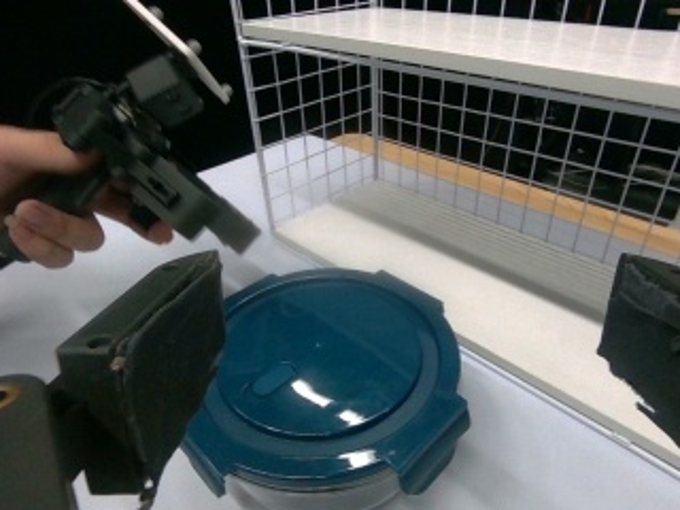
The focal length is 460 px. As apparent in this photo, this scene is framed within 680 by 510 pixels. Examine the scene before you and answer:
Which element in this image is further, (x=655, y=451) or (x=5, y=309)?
(x=5, y=309)

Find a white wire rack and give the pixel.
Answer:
[557, 160]

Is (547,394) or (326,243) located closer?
(547,394)

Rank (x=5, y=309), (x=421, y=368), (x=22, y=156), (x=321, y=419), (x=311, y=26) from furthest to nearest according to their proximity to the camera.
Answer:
(x=5, y=309) > (x=311, y=26) > (x=22, y=156) > (x=421, y=368) > (x=321, y=419)

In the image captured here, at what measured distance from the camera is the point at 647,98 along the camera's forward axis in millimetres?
186

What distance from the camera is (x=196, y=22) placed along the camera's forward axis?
0.858 m

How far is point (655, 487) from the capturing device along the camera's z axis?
238mm

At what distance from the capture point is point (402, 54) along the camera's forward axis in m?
0.268

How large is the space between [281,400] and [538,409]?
0.555 ft

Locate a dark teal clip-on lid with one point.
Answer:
[328, 372]

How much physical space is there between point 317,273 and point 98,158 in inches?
6.00

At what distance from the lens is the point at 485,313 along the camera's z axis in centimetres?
34.2

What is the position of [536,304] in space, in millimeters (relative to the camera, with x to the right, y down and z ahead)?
(151, 38, 345)

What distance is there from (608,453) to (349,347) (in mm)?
164

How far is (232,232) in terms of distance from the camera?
1.075 ft

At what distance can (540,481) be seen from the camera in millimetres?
247

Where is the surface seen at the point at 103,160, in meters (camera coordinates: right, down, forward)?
(-0.148, -0.059, 0.297)

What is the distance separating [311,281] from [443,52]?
15.4 centimetres

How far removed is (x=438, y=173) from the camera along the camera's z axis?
0.565 m
